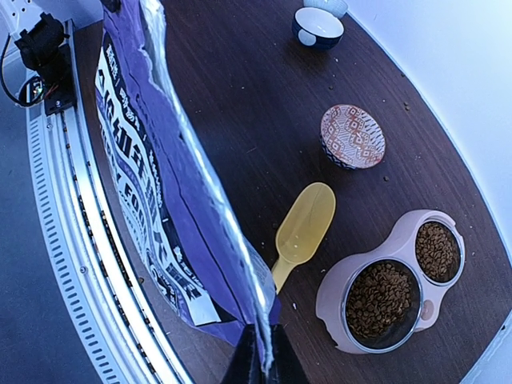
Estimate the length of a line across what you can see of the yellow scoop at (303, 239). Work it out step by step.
True span: about 5.8 cm
Opposite edges: (281, 226), (317, 247)
Span in pixels = sqrt((317 - 281)^2 + (247 - 226)^2) = 42 px
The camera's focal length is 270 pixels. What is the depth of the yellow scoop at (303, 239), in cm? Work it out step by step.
Depth = focal length * true span / span in pixels = 270 * 5.8 / 42 = 37.3 cm
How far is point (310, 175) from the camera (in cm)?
43.8
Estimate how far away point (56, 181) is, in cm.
36.3
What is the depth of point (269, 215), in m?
0.406
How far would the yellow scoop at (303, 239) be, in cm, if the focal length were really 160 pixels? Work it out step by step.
Depth = focal length * true span / span in pixels = 160 * 5.8 / 42 = 22.1 cm
